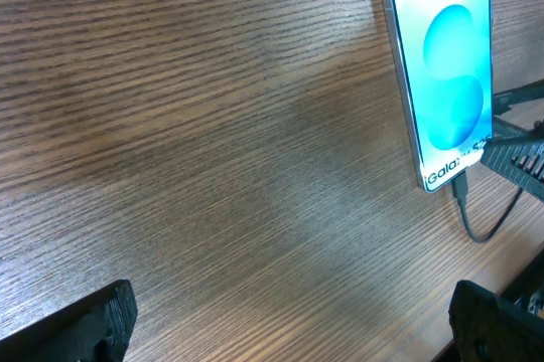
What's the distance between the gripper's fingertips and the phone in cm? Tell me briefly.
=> The distance separating the phone from the fingertips is 17.1 centimetres.
